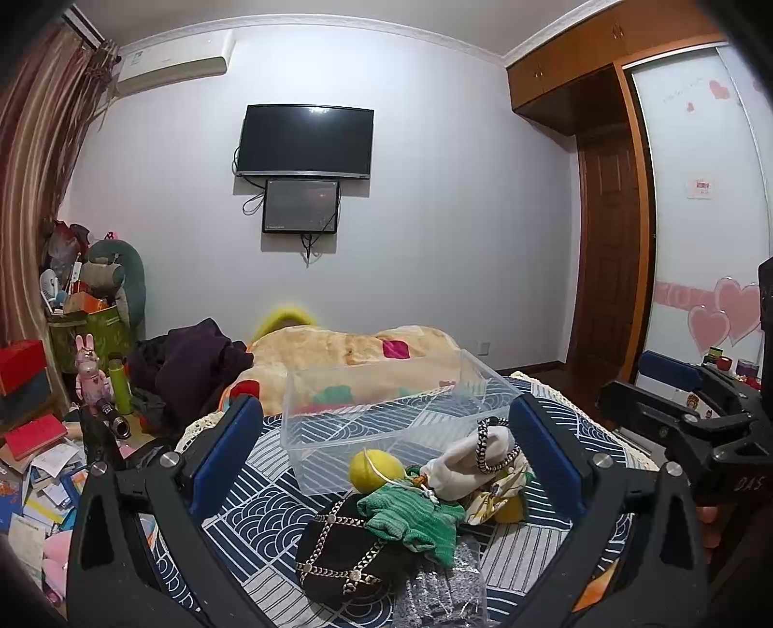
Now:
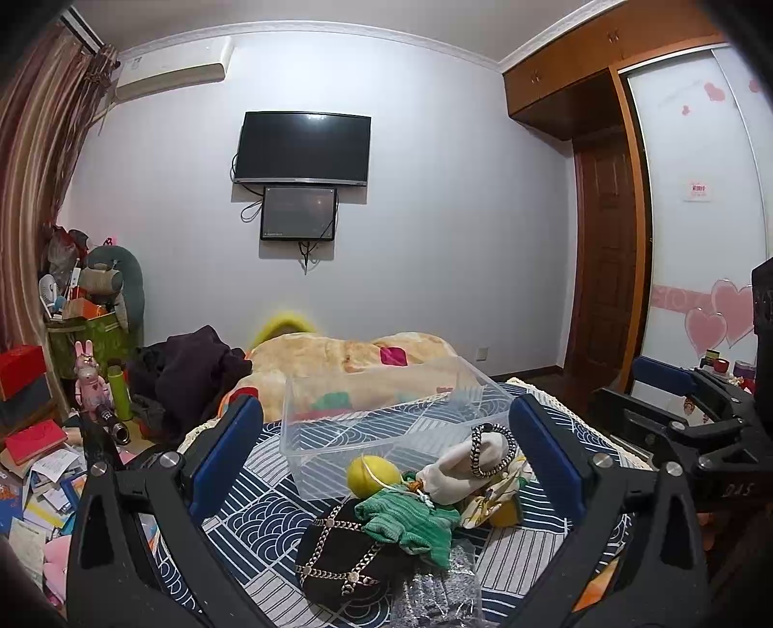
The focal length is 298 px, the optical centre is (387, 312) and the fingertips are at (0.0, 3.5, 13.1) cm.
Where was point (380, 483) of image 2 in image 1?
[383, 478]
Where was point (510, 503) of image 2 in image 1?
[516, 498]
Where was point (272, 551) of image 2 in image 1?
[272, 547]
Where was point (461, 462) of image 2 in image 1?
[466, 456]
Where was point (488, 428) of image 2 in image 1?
[494, 421]
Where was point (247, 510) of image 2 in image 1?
[247, 505]
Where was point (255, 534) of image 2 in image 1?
[255, 530]
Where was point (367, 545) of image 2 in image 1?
[369, 542]
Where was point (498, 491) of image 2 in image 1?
[504, 486]
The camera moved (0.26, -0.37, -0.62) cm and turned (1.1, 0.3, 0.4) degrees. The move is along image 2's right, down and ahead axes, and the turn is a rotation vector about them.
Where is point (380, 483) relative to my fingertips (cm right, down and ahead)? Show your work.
In image 1: (383, 478)
Lens distortion: too large to triangulate
Estimated depth ≈ 21.2 cm
Right of the camera ≈ -0.5 cm
Down from the camera ≈ 13.8 cm
Offset = (right, down, depth) - fingertips = (-0.5, 13.8, 21.2) - (0.0, 3.5, 13.1) = (-0.5, 10.3, 8.1) cm
Would closing now pinch that exact spot? no
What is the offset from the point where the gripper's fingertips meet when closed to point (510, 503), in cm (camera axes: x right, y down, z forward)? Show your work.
In image 1: (516, 498)
Lens distortion: too large to triangulate
Estimated depth ≈ 19.7 cm
Right of the camera ≈ 10.4 cm
Down from the camera ≈ 16.0 cm
Offset = (right, down, depth) - fingertips = (10.4, 16.0, 19.7) - (0.0, 3.5, 13.1) = (10.4, 12.5, 6.6) cm
Would closing now pinch that exact spot? no
